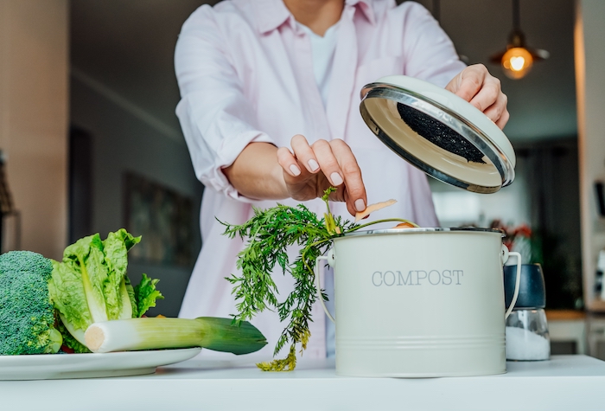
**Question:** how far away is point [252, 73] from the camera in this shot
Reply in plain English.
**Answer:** Somewhere near 169 centimeters.

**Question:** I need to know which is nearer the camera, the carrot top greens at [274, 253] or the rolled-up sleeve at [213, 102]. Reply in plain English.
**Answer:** The carrot top greens is nearer the lens.

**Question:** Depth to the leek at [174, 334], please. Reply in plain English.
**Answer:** Close to 111 centimeters.

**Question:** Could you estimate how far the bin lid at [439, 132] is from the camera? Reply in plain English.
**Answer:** Roughly 112 centimeters from the viewpoint.

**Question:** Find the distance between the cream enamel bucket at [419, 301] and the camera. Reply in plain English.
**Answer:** The cream enamel bucket at [419, 301] sits about 101 centimeters away.

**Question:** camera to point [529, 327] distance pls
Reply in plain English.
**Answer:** The camera is 126 centimeters from point [529, 327].

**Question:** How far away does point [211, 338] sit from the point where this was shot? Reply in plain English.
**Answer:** It's 116 centimeters away.

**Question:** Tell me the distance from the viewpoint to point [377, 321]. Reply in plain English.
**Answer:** Around 102 centimeters.

